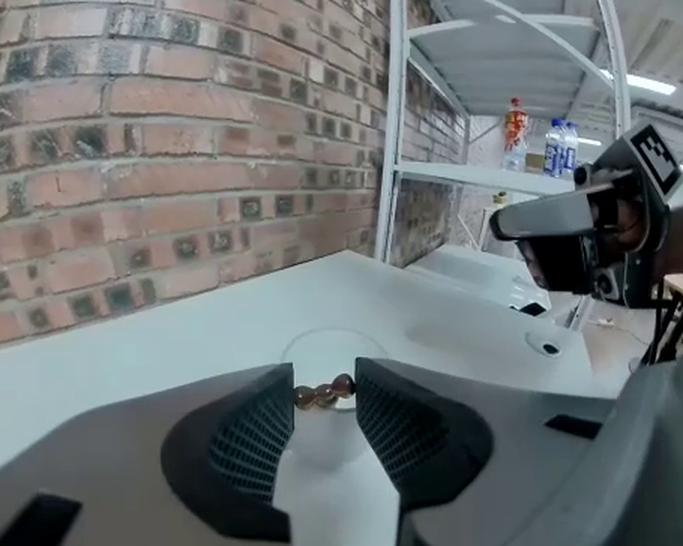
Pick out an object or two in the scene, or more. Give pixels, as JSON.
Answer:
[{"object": "thin brown spoon", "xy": [324, 392]}, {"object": "cup", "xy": [332, 356]}]

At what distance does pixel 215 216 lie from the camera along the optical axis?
14.03 inches

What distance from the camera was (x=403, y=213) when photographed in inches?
34.96

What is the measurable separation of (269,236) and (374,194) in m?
0.392

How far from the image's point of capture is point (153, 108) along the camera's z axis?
0.706ft

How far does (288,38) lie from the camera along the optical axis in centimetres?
30.5

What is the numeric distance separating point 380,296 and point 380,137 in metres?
0.502

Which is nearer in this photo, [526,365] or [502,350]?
[526,365]

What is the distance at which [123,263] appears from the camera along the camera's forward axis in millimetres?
265

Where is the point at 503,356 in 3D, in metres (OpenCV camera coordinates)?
(0.241, 0.129, 0.297)

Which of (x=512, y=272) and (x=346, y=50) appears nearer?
(x=346, y=50)

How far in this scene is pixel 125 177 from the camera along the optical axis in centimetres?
22.6

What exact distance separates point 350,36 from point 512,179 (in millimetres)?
552

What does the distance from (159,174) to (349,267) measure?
434mm

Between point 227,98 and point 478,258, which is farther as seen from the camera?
point 478,258

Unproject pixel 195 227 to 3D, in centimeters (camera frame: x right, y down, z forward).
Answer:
(-24.7, -7.3, 33.7)

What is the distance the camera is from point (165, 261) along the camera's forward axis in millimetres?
316

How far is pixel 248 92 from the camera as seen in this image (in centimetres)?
30.7
